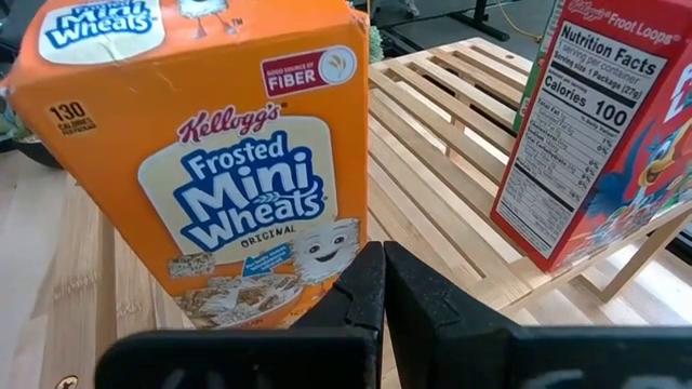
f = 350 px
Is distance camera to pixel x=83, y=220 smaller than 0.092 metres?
No
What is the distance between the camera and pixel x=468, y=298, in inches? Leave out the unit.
2.7
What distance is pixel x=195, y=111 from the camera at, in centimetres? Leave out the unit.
7.1
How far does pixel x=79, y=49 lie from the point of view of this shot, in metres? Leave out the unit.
0.062
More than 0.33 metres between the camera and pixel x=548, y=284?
No
